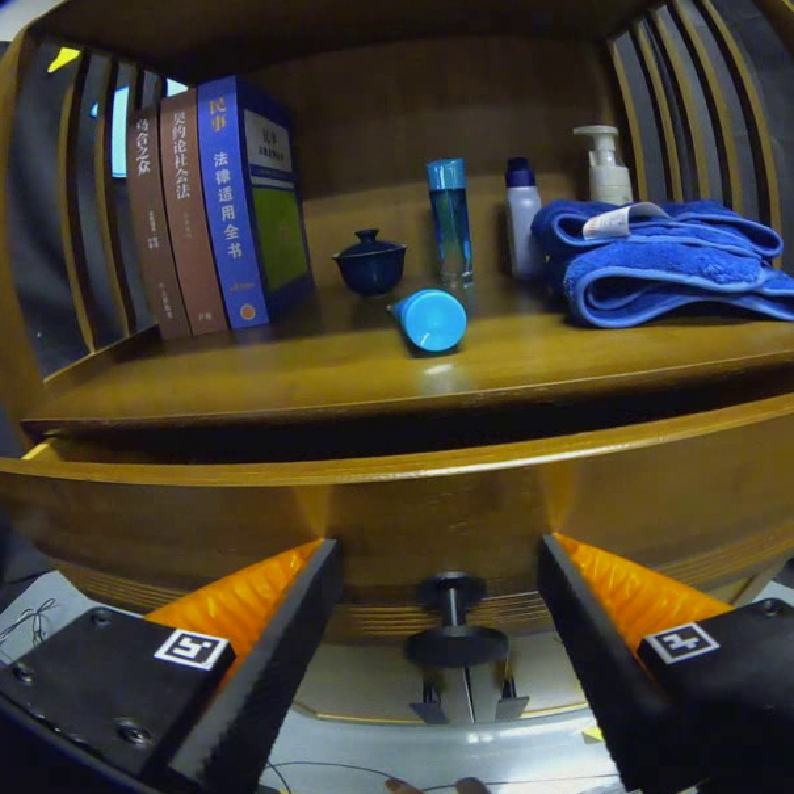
The folded blue towel or the wooden drawer: which one is farther away from the camera? The folded blue towel
Pick the nearer of the blue cylinder and the tall blue bottle seen at x=450, y=218. The blue cylinder
Which is the more distant of the countertop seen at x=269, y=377 and the pump bottle seen at x=605, y=163? The pump bottle
What's the distance from my viewpoint to the lidded dark teacup? Roughly is fine. Approx. 15 inches
How long would a straight line from the tall blue bottle seen at x=450, y=218 to the blue cylinder seen at x=428, y=318 be? Roughly is fine. Approx. 9 inches
